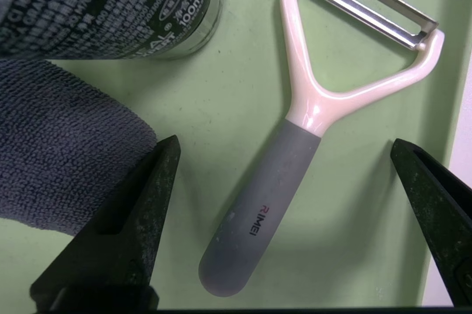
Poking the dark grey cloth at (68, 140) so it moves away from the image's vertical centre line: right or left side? Right
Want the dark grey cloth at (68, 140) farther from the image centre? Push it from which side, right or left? Right
